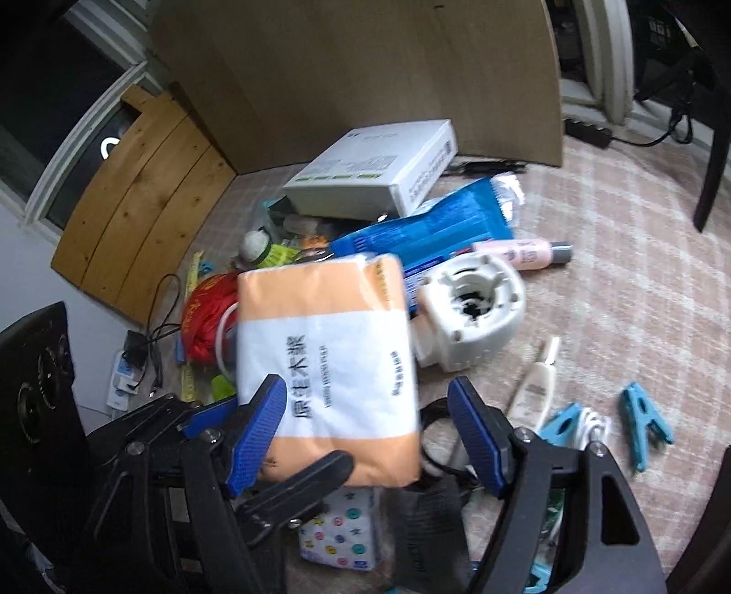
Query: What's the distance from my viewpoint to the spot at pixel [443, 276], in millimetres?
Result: 141
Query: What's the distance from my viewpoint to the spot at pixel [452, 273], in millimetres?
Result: 141
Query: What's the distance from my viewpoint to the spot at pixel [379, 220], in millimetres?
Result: 181
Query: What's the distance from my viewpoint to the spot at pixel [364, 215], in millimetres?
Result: 204
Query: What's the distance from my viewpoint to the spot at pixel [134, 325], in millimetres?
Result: 414
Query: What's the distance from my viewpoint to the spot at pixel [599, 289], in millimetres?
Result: 136
